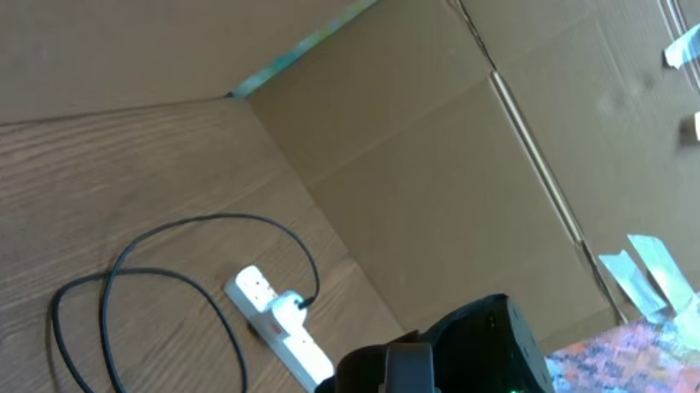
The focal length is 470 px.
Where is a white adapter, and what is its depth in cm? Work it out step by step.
Position in the image: (272, 309)
Edges: (266, 341), (305, 309)
Size in pixels = √((305 − 266)² + (341 − 309)²) = 50 px
Actual size ≈ 6.7 cm
Depth = focal length × actual size ÷ size in pixels = 470 × 6.7 ÷ 50 = 63.0 cm
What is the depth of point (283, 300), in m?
0.624
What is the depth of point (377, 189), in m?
0.955
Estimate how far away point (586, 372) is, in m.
1.075
